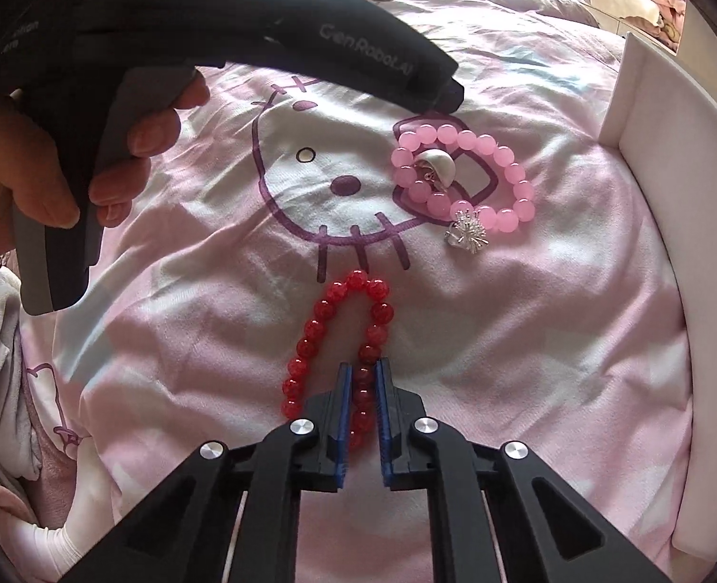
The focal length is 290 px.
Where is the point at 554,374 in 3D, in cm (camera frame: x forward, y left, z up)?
(10.3, -8.5, -3.6)

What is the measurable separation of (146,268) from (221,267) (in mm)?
62

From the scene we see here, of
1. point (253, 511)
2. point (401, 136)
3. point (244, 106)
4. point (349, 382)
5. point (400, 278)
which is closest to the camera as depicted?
point (253, 511)

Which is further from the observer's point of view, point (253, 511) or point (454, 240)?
point (454, 240)

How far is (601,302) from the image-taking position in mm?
105

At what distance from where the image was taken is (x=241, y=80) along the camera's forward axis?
0.192m

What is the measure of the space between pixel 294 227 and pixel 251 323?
1.99 inches

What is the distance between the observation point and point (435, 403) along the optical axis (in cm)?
11.2

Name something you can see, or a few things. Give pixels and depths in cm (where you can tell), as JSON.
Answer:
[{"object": "pink bead bracelet", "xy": [463, 176]}, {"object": "red bead bracelet", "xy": [339, 340]}, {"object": "white storage box", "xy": [679, 179]}, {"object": "pink duvet", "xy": [532, 336], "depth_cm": 11.0}, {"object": "spiky silver charm", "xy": [470, 231], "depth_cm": 12.8}]

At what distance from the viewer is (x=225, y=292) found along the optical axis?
135 mm

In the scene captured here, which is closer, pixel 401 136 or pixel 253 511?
pixel 253 511

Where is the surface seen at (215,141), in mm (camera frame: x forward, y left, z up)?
(166, 100, 105)

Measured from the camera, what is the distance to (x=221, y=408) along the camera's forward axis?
0.391 ft

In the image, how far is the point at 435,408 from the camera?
11.1 centimetres

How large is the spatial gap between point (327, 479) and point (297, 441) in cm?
1.3

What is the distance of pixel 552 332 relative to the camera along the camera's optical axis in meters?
0.108

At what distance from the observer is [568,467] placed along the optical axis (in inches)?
3.28

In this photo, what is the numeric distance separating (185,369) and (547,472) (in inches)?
5.99
